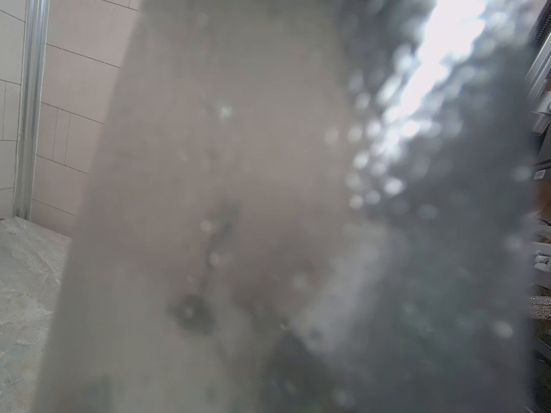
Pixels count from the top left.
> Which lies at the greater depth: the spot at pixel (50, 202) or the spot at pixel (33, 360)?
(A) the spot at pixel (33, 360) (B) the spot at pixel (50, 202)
(B)
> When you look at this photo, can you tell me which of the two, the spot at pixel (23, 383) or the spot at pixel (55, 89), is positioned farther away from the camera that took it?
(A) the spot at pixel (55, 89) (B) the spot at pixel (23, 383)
(A)
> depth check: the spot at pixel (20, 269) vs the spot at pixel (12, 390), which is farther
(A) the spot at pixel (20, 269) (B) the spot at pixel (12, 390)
(A)
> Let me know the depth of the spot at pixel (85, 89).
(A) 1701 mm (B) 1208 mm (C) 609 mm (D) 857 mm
(C)
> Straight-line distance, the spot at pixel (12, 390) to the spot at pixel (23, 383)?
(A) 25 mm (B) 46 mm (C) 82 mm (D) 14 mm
(D)
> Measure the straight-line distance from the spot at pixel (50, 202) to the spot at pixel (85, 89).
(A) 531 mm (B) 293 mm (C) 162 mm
(B)
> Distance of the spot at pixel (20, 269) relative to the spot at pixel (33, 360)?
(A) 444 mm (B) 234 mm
(B)
